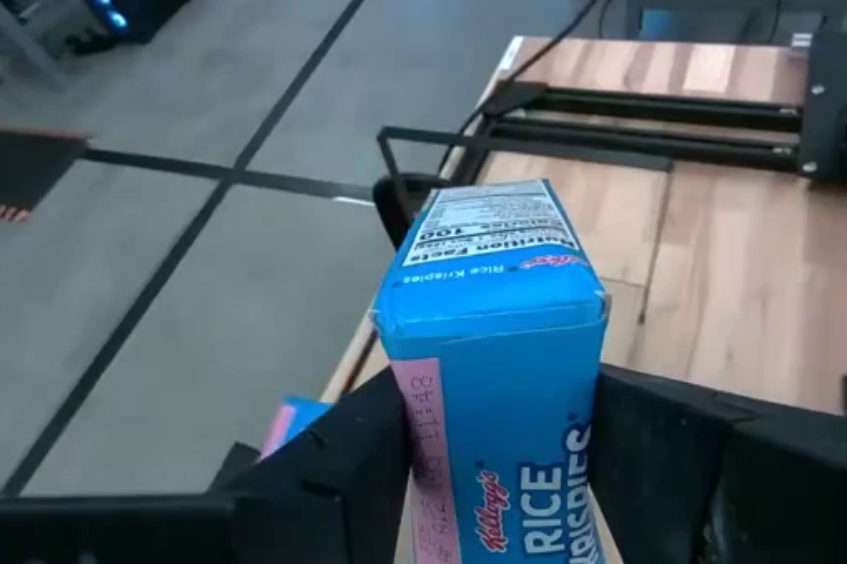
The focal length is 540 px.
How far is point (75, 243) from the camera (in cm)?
191.0
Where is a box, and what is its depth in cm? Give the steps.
Position in the image: (491, 303)
Edges: (399, 386), (594, 383)
Size in the image = sqrt((594 - 399)**2 + (386 - 383)**2) = 195 px
Physical size ~ 3.2 cm
Distance from the camera = focal length * physical size / size in the image = 540 * 3.2 / 195 = 8.9 cm
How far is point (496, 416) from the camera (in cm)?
8.8
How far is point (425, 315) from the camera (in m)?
0.084
